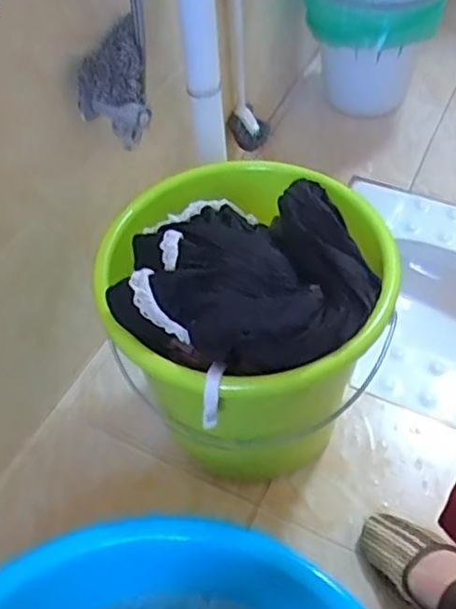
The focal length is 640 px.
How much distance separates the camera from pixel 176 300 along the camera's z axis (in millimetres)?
588

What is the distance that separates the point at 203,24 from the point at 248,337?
455 millimetres

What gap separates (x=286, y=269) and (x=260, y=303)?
0.051 meters

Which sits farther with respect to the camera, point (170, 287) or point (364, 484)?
point (364, 484)

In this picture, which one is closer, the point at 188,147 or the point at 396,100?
the point at 188,147

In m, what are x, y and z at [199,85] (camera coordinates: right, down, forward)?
(-0.040, -0.302, 0.872)

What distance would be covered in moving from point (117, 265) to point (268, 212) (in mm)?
231

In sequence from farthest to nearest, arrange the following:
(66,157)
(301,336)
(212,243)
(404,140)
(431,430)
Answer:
1. (404,140)
2. (431,430)
3. (66,157)
4. (212,243)
5. (301,336)

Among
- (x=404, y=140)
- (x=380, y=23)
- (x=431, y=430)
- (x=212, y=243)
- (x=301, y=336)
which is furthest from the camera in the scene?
(x=404, y=140)

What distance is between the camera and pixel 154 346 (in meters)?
0.616

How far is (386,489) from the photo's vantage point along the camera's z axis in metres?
0.818

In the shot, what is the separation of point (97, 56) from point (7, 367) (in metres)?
0.399

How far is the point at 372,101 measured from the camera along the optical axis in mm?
1205

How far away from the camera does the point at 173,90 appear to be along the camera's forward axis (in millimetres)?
880

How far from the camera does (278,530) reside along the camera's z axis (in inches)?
31.63

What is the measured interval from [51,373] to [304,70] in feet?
2.568

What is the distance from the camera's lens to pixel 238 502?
0.822 m

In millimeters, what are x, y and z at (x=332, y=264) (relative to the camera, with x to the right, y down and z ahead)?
(101, -39, 618)

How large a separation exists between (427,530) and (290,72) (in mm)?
815

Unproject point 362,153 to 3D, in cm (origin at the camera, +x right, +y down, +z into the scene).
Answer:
(25.2, -28.1, 117.6)

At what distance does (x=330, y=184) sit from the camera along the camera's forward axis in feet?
2.364

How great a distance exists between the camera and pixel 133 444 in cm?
87.2

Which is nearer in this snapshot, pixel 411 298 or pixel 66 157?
pixel 66 157
